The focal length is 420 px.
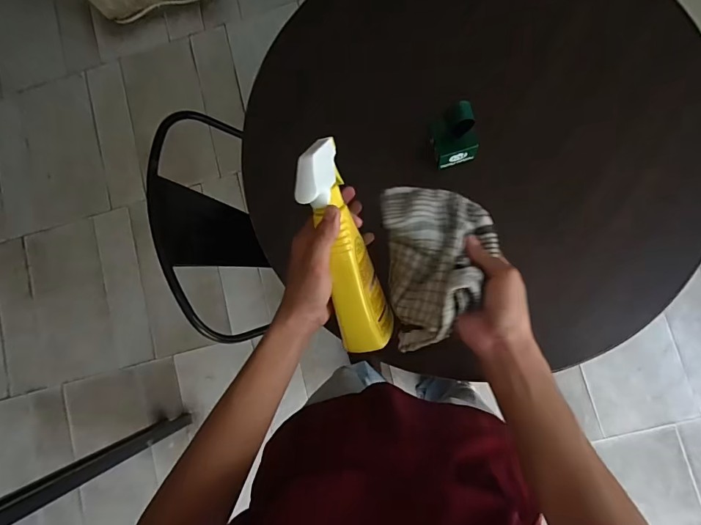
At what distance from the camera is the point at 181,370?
1474mm

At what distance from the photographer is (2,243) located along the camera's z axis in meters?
1.557

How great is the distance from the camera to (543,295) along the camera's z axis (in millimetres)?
659

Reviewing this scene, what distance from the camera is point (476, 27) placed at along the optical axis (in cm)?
68.4

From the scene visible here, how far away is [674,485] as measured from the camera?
1231 mm

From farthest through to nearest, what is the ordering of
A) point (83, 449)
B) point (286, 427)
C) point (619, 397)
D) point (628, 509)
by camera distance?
point (83, 449), point (619, 397), point (286, 427), point (628, 509)

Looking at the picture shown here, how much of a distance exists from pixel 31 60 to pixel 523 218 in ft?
6.387

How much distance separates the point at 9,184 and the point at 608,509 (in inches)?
80.20

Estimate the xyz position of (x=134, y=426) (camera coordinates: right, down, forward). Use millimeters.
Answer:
(-749, 568, 1452)

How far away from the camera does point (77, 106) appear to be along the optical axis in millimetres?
1563

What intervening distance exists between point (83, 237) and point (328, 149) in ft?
4.833

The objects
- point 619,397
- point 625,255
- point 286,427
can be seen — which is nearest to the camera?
point 286,427

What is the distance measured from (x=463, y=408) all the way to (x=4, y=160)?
191.2 cm

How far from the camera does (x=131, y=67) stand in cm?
157.0

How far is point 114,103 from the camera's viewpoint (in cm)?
157.1

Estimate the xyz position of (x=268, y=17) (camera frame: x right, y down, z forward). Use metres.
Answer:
(-0.306, -0.916, 1.569)

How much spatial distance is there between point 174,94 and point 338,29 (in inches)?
44.37

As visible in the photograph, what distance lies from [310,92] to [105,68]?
4.225 feet

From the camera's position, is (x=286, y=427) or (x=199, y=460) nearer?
(x=199, y=460)

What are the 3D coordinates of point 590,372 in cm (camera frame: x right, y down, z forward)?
(75.4, 34.7, 131.5)

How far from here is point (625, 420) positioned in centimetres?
127.2

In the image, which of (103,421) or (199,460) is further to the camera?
(103,421)

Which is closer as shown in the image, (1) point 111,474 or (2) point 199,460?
(2) point 199,460
